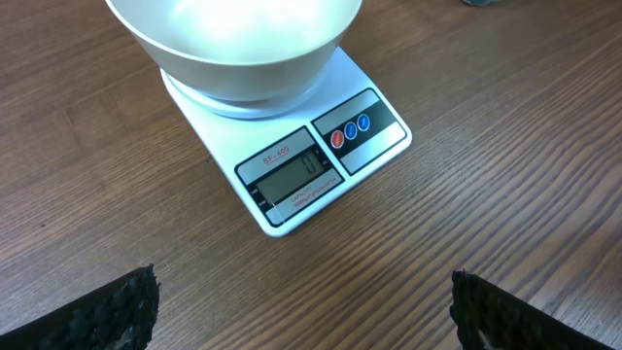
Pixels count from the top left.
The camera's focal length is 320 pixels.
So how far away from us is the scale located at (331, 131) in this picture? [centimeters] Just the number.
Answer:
25.9
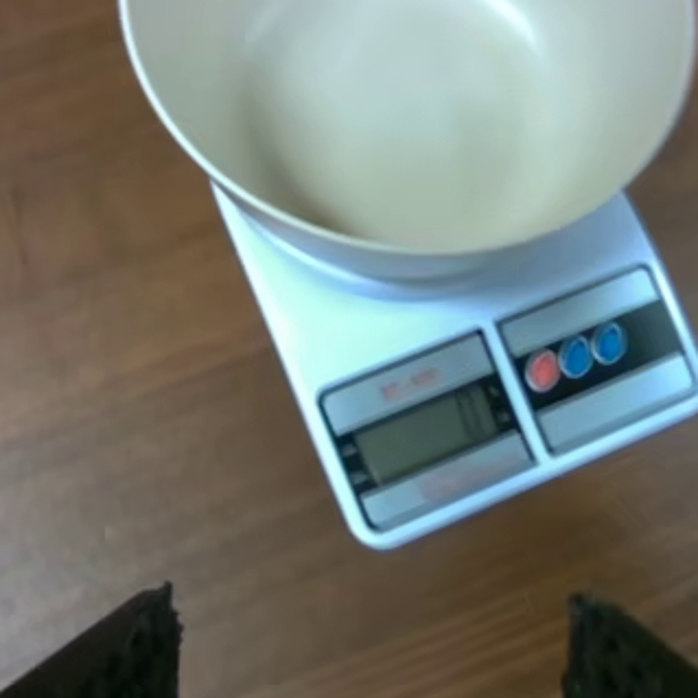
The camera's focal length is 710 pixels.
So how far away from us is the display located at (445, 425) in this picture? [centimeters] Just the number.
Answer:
26.4
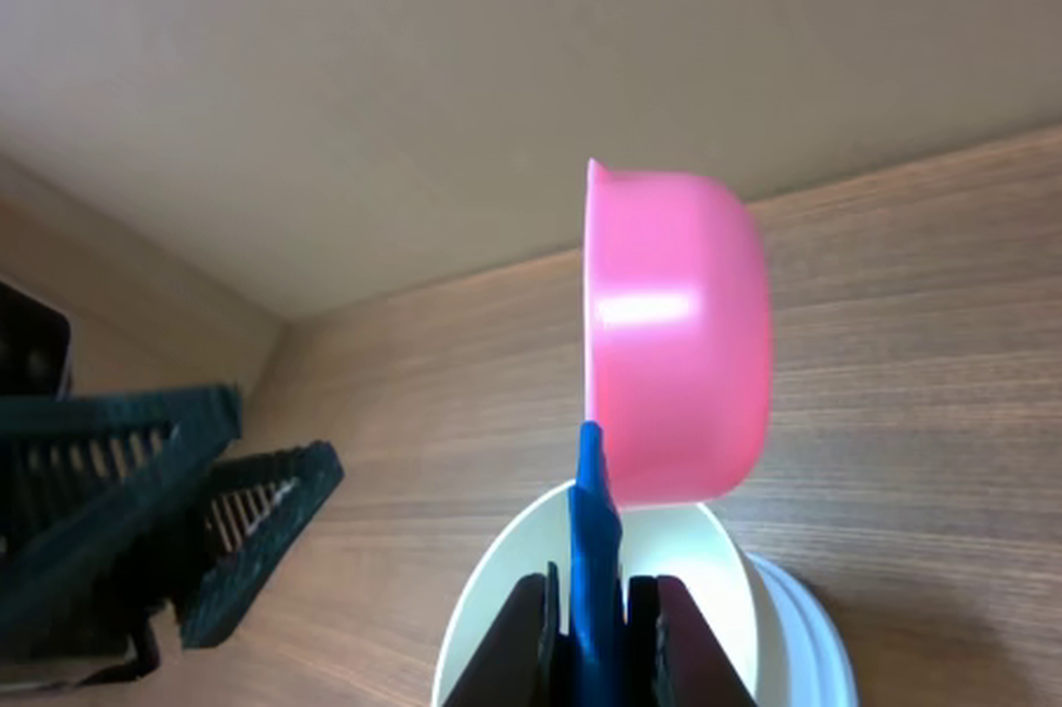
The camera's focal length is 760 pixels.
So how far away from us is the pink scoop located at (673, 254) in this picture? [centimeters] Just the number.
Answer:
13.0
